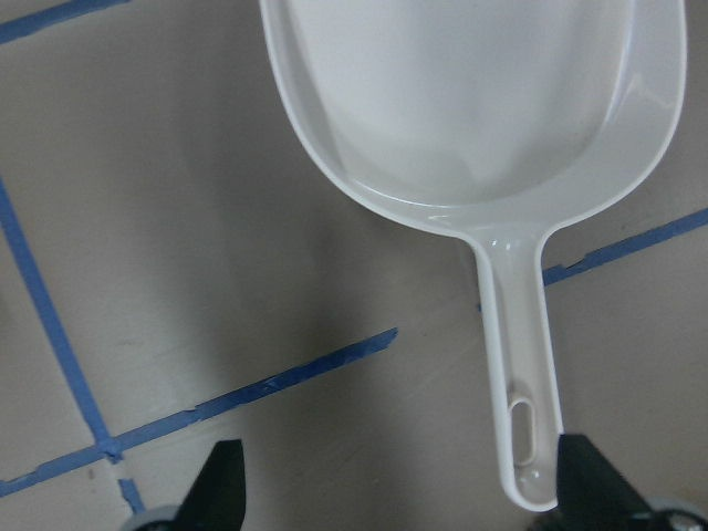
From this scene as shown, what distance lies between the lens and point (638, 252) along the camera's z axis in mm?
293

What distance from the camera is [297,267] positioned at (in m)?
0.274

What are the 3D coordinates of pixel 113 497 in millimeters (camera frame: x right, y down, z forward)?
(-133, 125, 279)

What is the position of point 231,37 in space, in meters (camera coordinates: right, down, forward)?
(-0.062, -0.115, 0.255)

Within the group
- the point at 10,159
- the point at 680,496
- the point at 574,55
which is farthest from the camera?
the point at 680,496

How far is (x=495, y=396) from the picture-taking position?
29.4 centimetres

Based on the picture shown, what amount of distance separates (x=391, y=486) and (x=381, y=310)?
10.4cm

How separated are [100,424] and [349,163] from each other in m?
0.192

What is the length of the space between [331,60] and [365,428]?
0.653 ft

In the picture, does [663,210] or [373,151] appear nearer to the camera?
[373,151]

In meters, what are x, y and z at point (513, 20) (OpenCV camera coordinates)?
(0.082, -0.129, 0.267)

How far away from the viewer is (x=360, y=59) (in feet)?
0.857

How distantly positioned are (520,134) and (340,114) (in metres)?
0.097

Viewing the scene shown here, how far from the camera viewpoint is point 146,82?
10.03 inches

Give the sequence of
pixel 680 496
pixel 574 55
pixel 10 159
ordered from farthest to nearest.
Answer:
pixel 680 496 → pixel 574 55 → pixel 10 159

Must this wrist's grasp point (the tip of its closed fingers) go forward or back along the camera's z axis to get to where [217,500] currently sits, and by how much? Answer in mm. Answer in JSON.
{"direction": "back", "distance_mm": 41}

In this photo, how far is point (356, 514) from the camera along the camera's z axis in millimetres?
296

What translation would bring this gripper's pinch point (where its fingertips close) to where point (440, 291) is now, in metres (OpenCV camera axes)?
(0.034, -0.044, 0.123)

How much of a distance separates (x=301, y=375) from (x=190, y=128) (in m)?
0.142

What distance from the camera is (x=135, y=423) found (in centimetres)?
27.6

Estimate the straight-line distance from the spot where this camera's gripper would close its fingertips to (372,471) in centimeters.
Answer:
14.6

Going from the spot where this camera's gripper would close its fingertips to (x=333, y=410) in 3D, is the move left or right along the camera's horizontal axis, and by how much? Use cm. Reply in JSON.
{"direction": "left", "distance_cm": 2.6}

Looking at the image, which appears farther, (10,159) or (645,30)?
(645,30)

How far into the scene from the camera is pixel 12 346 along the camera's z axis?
0.867 ft

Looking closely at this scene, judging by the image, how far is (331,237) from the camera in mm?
274

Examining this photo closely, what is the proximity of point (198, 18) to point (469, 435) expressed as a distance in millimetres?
266
